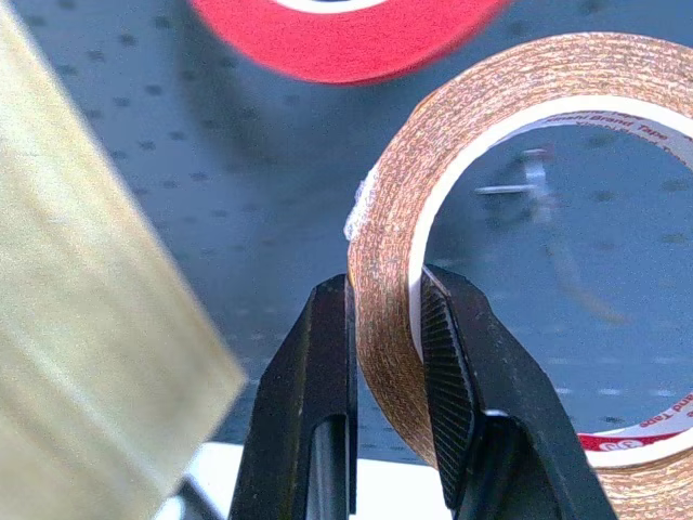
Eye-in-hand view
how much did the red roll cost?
Can't tell the price of the red roll from the photo.
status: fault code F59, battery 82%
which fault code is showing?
The fault code is F59.
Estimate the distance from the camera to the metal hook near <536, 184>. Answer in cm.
18.7 cm
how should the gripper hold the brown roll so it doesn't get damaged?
Pinch the rim gently, don't crush the core.
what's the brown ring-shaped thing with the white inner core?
It's a roll of tape.
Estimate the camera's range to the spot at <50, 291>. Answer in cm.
23.3 cm
